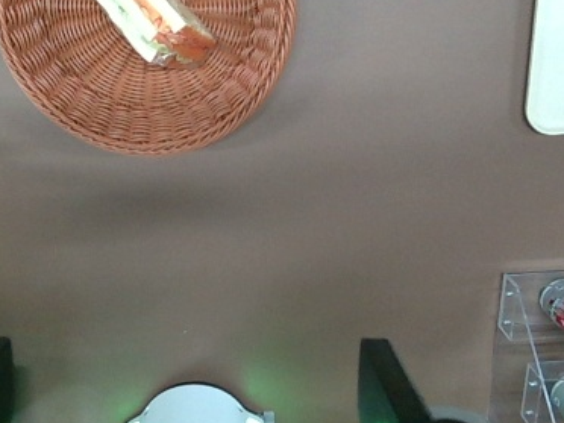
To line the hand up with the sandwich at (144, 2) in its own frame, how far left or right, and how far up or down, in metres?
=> left: 0.06, up: 0.13
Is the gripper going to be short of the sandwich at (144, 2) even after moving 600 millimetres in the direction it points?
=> no
